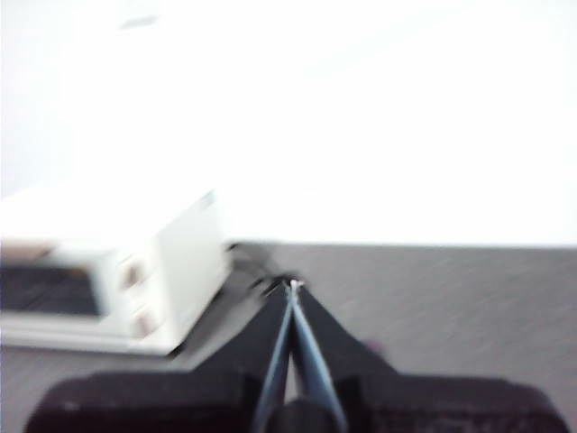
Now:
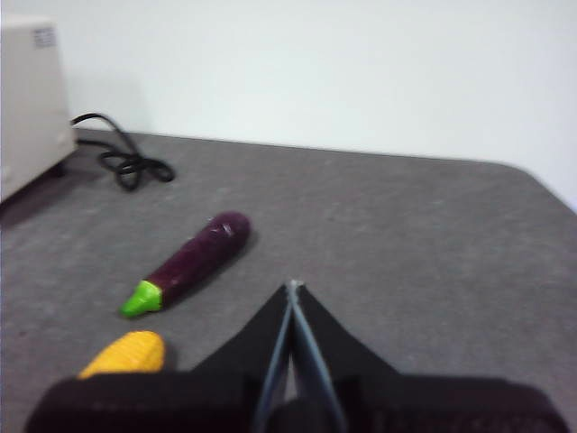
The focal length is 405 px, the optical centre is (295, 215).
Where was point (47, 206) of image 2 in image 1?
[215, 330]
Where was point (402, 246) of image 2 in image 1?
[529, 364]
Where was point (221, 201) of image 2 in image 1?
[349, 316]
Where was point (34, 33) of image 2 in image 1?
[201, 200]
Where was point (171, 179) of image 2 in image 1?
hidden
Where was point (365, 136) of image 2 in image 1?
[474, 230]
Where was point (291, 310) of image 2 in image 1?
on the gripper
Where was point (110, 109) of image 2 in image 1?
[245, 225]
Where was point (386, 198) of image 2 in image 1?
[505, 303]
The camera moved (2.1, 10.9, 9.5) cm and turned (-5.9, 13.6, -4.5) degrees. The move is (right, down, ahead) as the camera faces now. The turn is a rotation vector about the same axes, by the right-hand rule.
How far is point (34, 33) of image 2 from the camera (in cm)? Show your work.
Same point in image 1: (201, 200)
Lens distortion: small
Corrected for the turn = (201, 200) rotated by (5.9, -13.6, 4.5) degrees = (93, 142)
Parallax in y = 142 - 33 = 109 px
Pixels from centre = 142 - 215 = -73 px
Depth = (focal length × move down - pixels from centre × move ahead) / parallax = (405 × 10.9 - (-73) × 9.5) / 109 = (4414.5 - (-693.5)) / 109 = 5108 / 109 = 46.9 cm
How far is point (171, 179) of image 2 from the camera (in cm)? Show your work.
Same point in image 1: hidden, so can't triangulate
Estimated depth ≈ 59.5 cm
